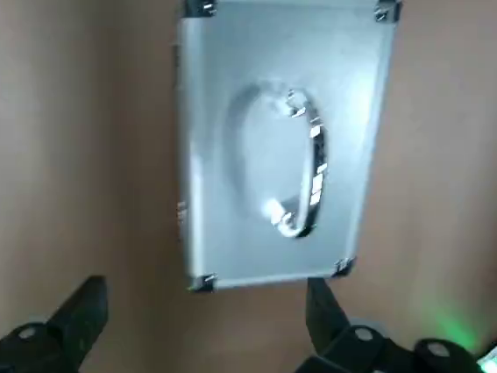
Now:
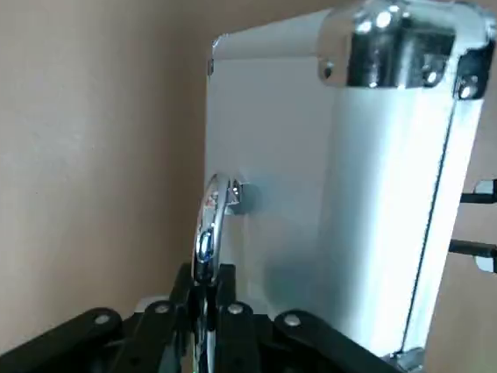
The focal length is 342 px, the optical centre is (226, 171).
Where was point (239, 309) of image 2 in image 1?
on the gripper
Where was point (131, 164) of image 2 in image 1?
[66, 122]
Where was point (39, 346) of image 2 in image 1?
on the gripper
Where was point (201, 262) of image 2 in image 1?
moved
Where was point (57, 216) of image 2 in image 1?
out of view
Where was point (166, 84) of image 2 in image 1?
[93, 37]
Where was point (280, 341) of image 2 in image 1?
on the gripper
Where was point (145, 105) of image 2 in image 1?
[74, 60]
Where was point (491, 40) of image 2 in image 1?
moved
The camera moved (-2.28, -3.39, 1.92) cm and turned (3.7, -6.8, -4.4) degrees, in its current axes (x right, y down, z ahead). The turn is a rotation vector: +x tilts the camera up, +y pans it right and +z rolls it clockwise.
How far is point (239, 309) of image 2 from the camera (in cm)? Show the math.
In image 1: it moves with the camera, so can't triangulate
Depth by eye: about 10.9 cm
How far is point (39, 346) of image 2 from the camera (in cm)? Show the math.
In image 1: it moves with the camera, so can't triangulate
Depth by eye: about 9.1 cm
